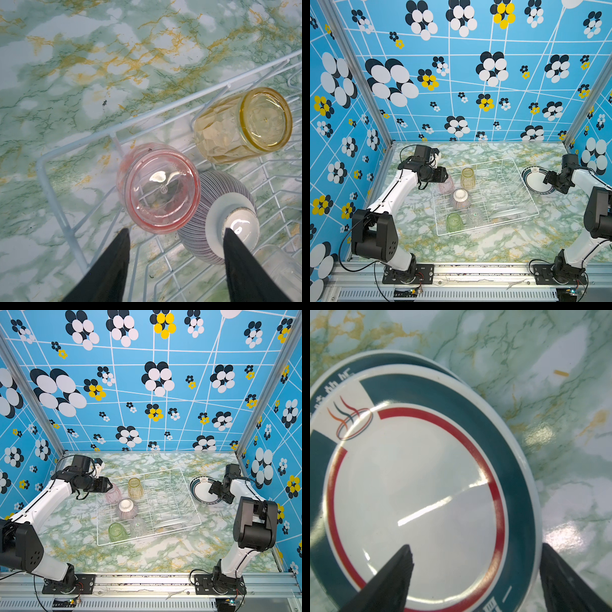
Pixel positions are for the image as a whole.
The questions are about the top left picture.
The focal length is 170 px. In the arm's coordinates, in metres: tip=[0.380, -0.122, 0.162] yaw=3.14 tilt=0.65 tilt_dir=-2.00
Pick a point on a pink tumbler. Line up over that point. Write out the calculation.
Pink tumbler: at (159, 188)
Spot straight below the gripper: (158, 216)
Offset right in the picture ≈ 0.001 m
Offset up in the picture ≈ 0.020 m
Picture right, in the arm's axes = (cos(yaw), sin(yaw)) = (cos(3.14), sin(3.14)) = (-1.000, 0.002)
Picture up, in the arm's axes = (-sin(yaw), cos(yaw)) = (-0.002, -1.000)
Move = offset right · picture right + offset up · picture up = 0.001 · (-1.000, 0.002) + 0.020 · (-0.002, -1.000) = (-0.001, -0.020) m
New position = tip + move = (0.380, -0.122) + (-0.001, -0.020) = (0.379, -0.142) m
Length of the move = √((-0.001)² + (-0.020)²) = 0.02002 m
Lined up already (within 0.02 m)? 0.02002 ≥ 0.02, so no
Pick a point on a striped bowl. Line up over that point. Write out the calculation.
Striped bowl: at (216, 209)
Spot straight below the gripper: (158, 216)
Offset right in the picture ≈ 0.076 m
Offset up in the picture ≈ -0.011 m (as if seen from straight overhead; perspective puts the point's pixel above the landing spot)
Picture right, in the arm's axes = (cos(yaw), sin(yaw)) = (cos(3.14), sin(3.14)) = (-1.000, 0.002)
Picture up, in the arm's axes = (-sin(yaw), cos(yaw)) = (-0.002, -1.000)
Move = offset right · picture right + offset up · picture up = 0.076 · (-1.000, 0.002) + (-0.011) · (-0.002, -1.000) = (-0.076, 0.011) m
New position = tip + move = (0.380, -0.122) + (-0.076, 0.011) = (0.304, -0.111) m
Length of the move = √((-0.076)² + 0.011²) = 0.077 m
Lined up already (within 0.02 m)? 0.077 ≥ 0.02, so no
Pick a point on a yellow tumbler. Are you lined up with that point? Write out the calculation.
Yellow tumbler: at (261, 122)
Spot straight below the gripper: (158, 216)
Offset right in the picture ≈ 0.102 m
Offset up in the picture ≈ 0.074 m
Picture right, in the arm's axes = (cos(yaw), sin(yaw)) = (cos(3.14), sin(3.14)) = (-1.000, 0.002)
Picture up, in the arm's axes = (-sin(yaw), cos(yaw)) = (-0.002, -1.000)
Move = offset right · picture right + offset up · picture up = 0.102 · (-1.000, 0.002) + 0.074 · (-0.002, -1.000) = (-0.102, -0.074) m
New position = tip + move = (0.380, -0.122) + (-0.102, -0.074) = (0.278, -0.196) m
Length of the move = √((-0.102)² + (-0.074)²) = 0.126 m
Lined up (within 0.02 m)? 0.126 ≥ 0.02, so no
